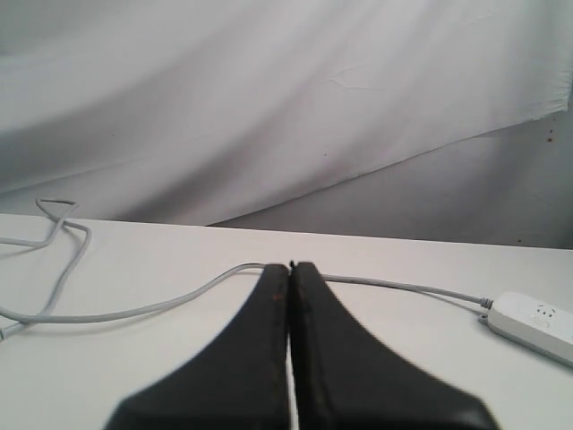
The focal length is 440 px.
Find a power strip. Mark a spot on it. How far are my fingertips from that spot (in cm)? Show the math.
Where the fingertips would meet: pixel (291, 312), depth ≈ 12.0 cm
Power strip: pixel (530, 322), depth ≈ 46.5 cm
Ahead = object depth - fingertip depth = 46.5 - 12.0 = 34.5 cm
Right of the fingertips ≈ 25.4 cm
Down from the fingertips ≈ 10.1 cm
Total distance = √(ahead² + right² + down²) = √(34.5² + 25.4² + 10.1²) = 44.0 cm
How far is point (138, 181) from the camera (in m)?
0.747
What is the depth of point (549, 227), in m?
0.893
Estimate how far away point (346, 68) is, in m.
0.748
